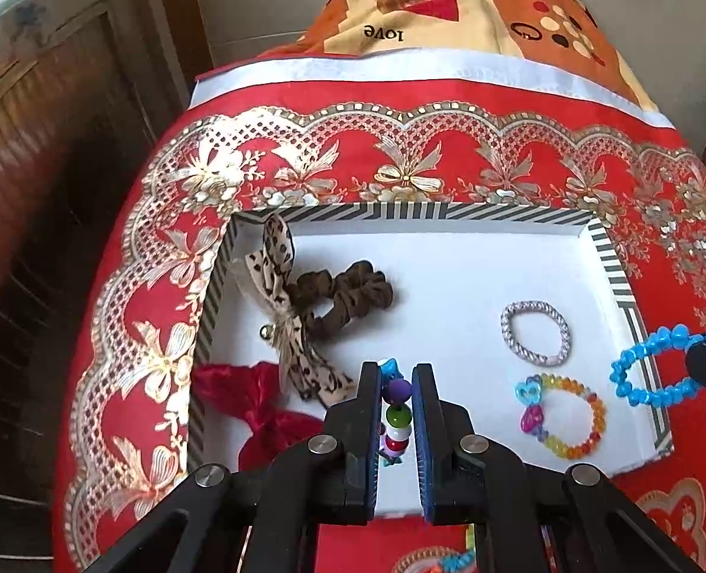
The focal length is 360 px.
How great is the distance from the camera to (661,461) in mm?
190

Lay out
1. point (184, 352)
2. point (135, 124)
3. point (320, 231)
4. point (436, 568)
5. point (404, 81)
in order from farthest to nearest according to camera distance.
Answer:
point (135, 124), point (404, 81), point (320, 231), point (184, 352), point (436, 568)

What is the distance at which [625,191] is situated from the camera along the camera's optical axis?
1.128 feet

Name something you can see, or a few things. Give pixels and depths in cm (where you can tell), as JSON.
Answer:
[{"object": "tray", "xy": [615, 269], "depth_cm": 25.2}, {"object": "rainbow bracelet", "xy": [564, 423]}, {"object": "silver bracelet", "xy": [536, 332]}, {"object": "brown scrunchie", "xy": [346, 296], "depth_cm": 25.5}, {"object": "red bow", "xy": [257, 411], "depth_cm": 21.9}]

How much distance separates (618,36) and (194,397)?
3.121 ft

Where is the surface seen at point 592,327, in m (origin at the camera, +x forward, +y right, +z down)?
(0.257, 0.199, 0.035)

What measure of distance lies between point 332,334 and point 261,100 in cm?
29.4

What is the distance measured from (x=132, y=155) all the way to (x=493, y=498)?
2.233 ft

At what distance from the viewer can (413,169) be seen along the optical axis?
1.184 feet

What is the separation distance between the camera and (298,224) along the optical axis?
1.007 feet

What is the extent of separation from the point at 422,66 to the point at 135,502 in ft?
1.714

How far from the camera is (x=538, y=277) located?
0.285 m

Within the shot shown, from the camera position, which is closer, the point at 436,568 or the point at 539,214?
the point at 436,568

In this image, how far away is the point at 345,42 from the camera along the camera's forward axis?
0.390 m

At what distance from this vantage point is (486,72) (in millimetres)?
368

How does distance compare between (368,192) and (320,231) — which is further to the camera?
(368,192)

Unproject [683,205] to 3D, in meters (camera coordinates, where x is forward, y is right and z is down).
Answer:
(0.330, 0.437, -0.112)

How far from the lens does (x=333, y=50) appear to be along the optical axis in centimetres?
39.1
